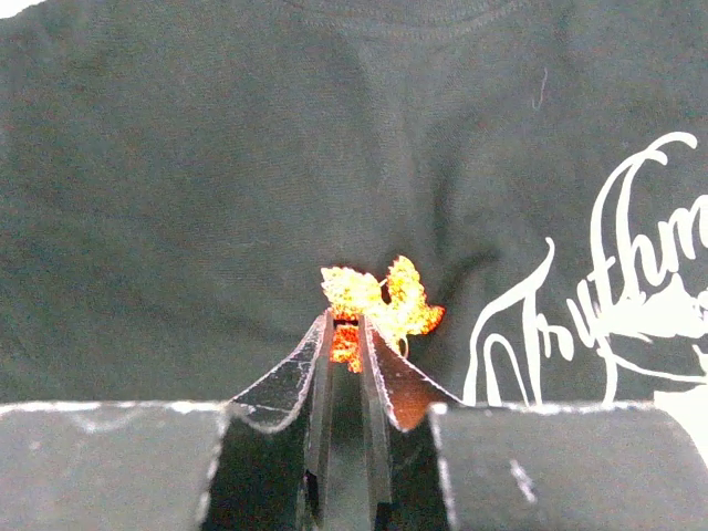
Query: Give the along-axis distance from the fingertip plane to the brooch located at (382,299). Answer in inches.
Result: 0.4
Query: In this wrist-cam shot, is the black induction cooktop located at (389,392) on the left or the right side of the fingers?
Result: Not in the image
